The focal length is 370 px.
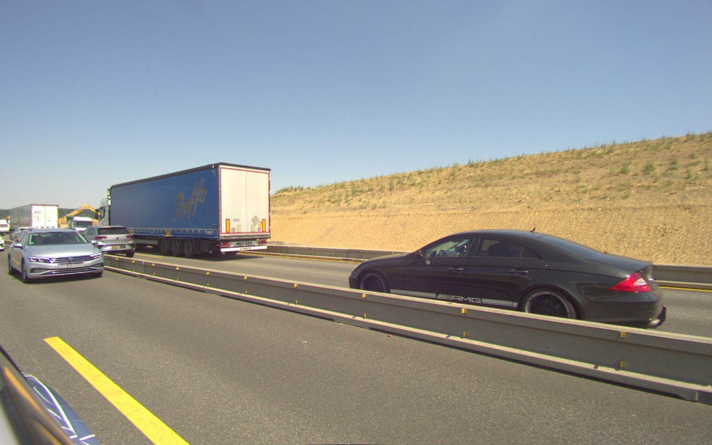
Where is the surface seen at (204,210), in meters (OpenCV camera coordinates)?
(-6.27, -0.44, 15.88)

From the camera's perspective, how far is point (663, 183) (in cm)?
3584

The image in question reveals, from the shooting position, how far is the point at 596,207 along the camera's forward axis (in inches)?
1298

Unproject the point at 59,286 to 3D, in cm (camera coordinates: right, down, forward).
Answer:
(-765, 165, 971)

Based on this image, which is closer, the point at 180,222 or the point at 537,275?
the point at 537,275

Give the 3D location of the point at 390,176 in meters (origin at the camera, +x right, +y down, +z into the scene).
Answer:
(7.21, -7.71, 66.11)

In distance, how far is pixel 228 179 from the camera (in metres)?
14.8

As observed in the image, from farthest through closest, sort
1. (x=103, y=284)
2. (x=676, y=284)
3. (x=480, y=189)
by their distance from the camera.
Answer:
(x=480, y=189) → (x=103, y=284) → (x=676, y=284)

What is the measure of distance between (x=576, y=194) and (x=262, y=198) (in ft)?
121

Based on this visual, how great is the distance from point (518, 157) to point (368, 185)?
2550 centimetres

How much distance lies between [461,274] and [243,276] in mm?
7325

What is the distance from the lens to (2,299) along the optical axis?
7818mm

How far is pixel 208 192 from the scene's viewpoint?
15.6m

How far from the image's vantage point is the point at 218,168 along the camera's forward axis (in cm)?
1505

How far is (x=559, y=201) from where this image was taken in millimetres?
35979

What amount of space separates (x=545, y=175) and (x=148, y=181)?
43.6 metres

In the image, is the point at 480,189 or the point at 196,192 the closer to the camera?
the point at 196,192

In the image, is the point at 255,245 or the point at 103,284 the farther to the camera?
the point at 255,245

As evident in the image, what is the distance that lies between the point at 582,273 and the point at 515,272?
76 centimetres

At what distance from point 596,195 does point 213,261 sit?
38884 mm

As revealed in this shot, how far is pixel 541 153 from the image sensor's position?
50.8m

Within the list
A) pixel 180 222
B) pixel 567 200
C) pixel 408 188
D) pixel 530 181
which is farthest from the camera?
pixel 408 188

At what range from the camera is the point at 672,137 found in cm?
4134
